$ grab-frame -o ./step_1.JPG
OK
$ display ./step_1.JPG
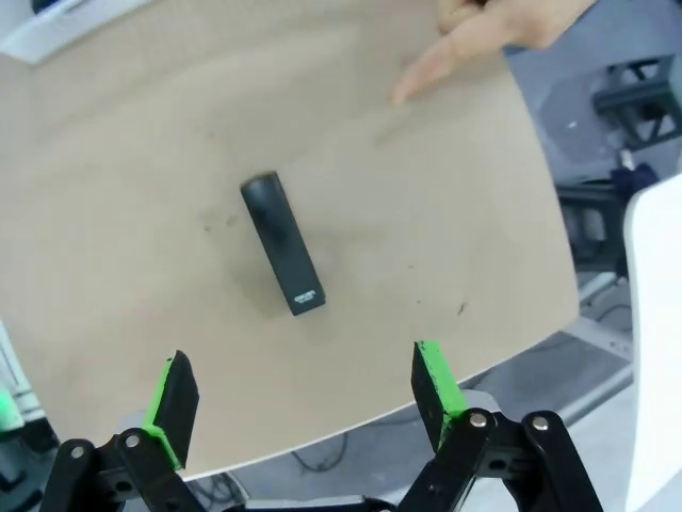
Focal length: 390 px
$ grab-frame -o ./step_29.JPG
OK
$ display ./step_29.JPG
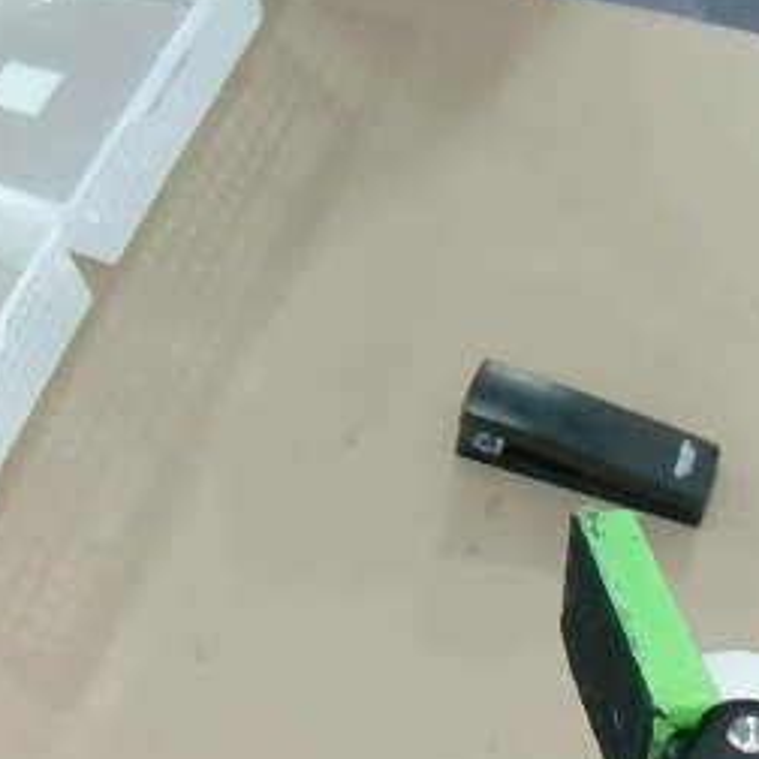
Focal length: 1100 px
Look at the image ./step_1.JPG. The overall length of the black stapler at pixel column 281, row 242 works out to 4.3 inches.
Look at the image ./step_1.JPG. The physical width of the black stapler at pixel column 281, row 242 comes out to 1.2 inches.
